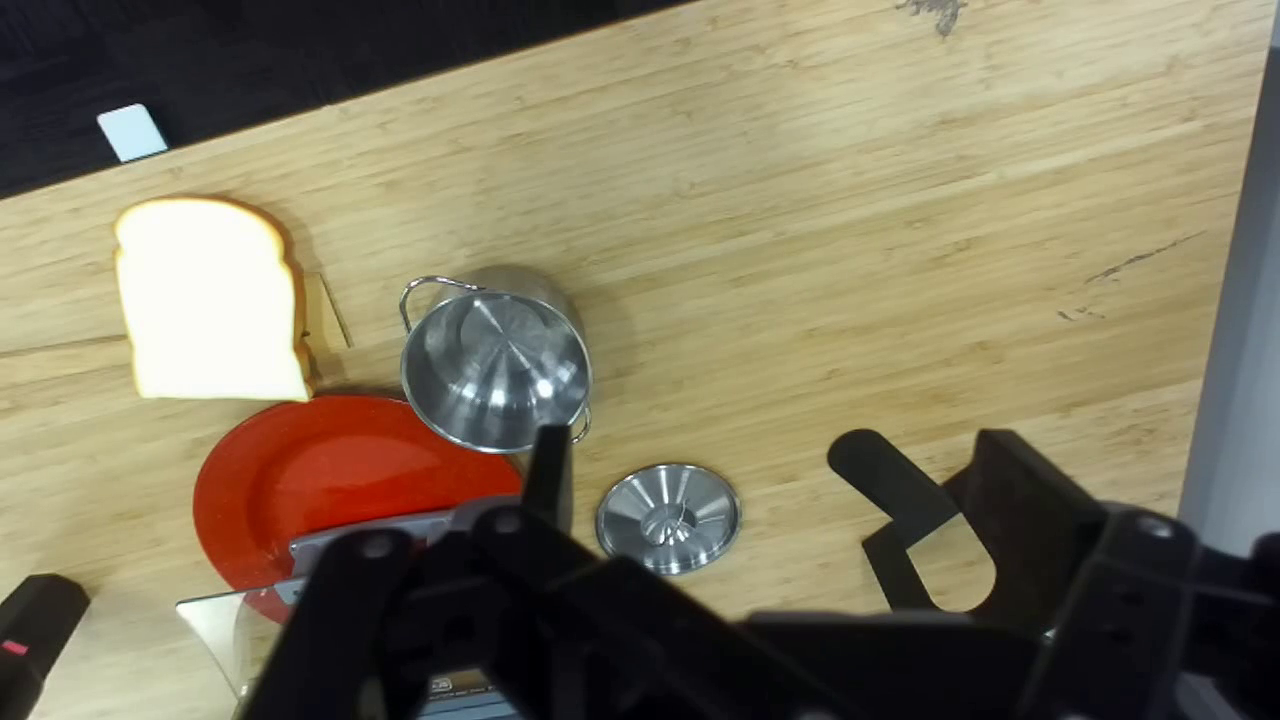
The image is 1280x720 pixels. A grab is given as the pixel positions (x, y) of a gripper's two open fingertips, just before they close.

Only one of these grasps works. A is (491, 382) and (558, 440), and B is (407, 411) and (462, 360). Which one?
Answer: B

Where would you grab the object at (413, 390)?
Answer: [[396, 395], [479, 346]]

